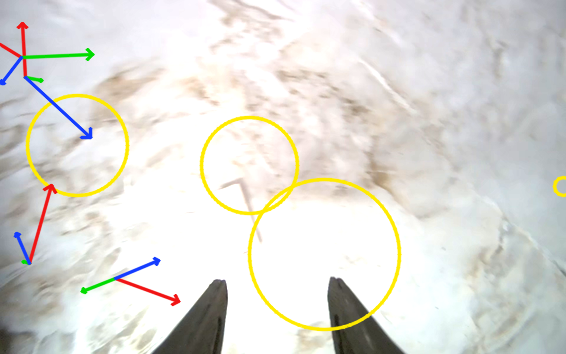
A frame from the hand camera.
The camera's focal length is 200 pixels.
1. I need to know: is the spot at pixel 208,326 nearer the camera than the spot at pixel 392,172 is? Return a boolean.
True
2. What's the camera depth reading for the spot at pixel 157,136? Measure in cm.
Approx. 16.6 cm
